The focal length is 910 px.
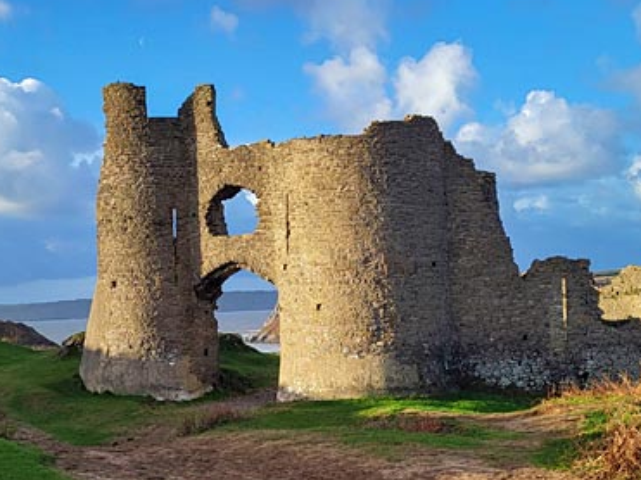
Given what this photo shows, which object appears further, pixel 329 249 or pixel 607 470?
pixel 329 249

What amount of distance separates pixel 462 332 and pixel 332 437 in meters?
8.17

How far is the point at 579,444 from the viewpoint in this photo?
52.7 feet

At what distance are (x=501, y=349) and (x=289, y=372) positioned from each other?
619 centimetres

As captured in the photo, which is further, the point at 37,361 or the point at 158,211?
the point at 37,361

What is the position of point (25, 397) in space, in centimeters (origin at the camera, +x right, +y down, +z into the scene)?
(-975, 521, 2976)

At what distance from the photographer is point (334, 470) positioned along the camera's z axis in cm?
1649

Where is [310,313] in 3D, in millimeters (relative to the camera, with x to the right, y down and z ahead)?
(-303, 2104, 25982)

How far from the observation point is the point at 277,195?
2776cm

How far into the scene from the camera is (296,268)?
1052 inches

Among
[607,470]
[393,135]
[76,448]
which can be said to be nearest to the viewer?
[607,470]

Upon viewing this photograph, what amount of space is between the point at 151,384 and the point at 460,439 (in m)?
13.6

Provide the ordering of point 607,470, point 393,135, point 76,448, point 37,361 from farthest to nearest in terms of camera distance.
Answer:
point 37,361
point 393,135
point 76,448
point 607,470

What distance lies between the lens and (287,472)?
16.6 metres

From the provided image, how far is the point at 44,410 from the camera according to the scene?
1111 inches

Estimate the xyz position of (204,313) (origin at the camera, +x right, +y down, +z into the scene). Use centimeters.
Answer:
(-386, 245, 3013)

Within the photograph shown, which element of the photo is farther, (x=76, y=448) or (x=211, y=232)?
(x=211, y=232)

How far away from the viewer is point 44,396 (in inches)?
1165

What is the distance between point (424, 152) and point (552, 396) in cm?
758

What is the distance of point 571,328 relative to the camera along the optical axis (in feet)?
85.8

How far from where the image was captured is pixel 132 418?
2585cm

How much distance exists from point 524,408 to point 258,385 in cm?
1147

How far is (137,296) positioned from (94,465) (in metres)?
12.4
